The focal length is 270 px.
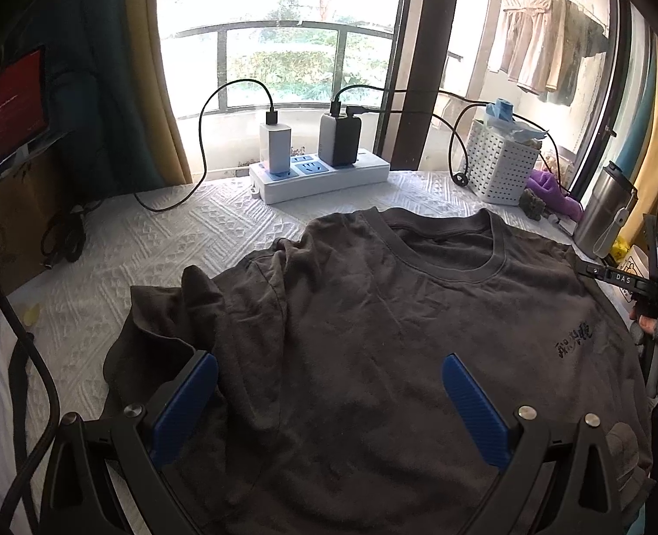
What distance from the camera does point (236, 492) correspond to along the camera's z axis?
100mm

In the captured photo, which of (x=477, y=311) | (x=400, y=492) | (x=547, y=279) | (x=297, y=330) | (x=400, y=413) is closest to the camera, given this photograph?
(x=400, y=492)

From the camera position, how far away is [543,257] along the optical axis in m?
0.26

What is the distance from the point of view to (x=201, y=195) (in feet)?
1.01

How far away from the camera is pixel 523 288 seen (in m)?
0.23

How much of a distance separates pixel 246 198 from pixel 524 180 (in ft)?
1.41

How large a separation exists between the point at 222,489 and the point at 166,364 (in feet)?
0.28

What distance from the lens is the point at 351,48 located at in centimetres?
135.9

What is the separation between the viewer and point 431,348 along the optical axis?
183 millimetres

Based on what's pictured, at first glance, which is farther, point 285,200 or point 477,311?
point 285,200

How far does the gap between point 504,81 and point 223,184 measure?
2.41 metres

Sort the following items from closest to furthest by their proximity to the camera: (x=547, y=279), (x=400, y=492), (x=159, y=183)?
(x=400, y=492)
(x=547, y=279)
(x=159, y=183)

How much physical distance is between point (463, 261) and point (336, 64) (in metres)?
1.82

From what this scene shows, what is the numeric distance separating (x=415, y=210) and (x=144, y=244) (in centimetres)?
32.2

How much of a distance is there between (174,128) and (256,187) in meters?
0.14

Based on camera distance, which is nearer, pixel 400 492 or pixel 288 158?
pixel 400 492

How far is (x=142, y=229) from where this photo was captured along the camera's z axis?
25.1 cm

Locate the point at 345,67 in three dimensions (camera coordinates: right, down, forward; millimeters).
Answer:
(108, -1378, 1471)

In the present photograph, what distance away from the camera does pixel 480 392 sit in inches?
2.95

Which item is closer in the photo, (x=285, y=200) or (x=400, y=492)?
(x=400, y=492)

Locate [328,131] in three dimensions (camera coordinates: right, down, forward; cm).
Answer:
(-0.1, -17.4, 31.1)

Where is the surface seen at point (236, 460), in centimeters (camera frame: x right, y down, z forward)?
(-5.2, 10.7, 11.4)

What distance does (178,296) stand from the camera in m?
0.18
